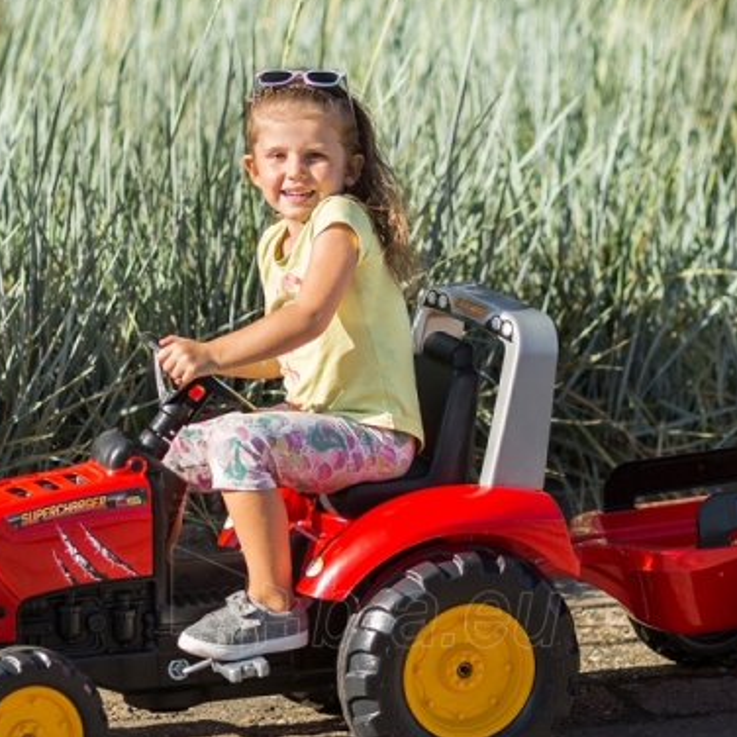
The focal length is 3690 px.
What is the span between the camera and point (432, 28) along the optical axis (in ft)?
36.5

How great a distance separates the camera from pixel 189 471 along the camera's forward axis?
22.3 ft

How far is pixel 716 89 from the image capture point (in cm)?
1103

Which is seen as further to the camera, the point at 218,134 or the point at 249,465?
the point at 218,134

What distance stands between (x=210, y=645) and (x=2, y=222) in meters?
2.74

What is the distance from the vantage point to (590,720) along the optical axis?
24.6 ft

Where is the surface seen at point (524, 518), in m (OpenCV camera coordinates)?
(0.29, 0.28, 6.79)

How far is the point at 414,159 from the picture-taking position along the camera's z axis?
10.2m

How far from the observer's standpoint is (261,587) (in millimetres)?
6658

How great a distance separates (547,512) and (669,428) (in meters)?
3.01

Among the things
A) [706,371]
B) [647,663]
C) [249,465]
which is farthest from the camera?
[706,371]

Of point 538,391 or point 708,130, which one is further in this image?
point 708,130

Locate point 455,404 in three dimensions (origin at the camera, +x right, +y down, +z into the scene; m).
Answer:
(0.16, 0.07, 6.97)

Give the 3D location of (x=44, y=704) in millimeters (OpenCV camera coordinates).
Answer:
(-550, 569, 6257)

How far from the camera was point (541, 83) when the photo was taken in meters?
11.0

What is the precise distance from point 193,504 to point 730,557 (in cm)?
205

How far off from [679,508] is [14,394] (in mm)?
1760

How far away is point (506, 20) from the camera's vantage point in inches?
466

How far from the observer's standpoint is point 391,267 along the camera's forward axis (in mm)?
7162

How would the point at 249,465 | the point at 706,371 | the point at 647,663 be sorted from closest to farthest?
the point at 249,465 < the point at 647,663 < the point at 706,371

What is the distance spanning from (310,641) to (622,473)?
1.18 m

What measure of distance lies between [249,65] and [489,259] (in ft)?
4.43
